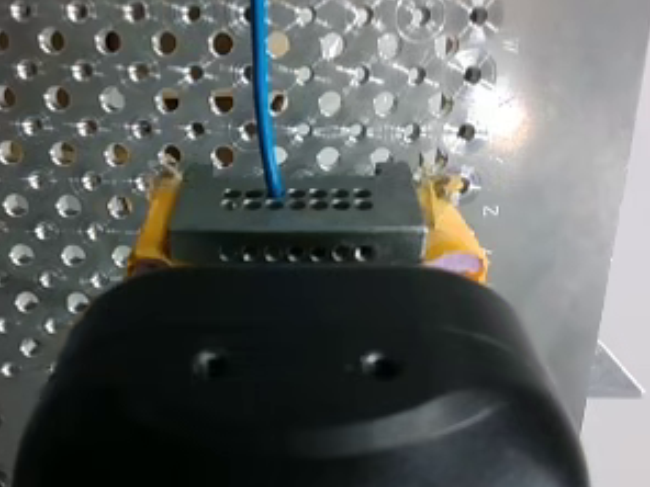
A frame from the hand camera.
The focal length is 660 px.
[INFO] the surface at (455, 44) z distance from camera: 24.0 cm.
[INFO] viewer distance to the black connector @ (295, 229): 11.4 cm.
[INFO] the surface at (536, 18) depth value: 23.9 cm.
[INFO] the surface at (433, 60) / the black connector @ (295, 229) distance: 14.8 cm.
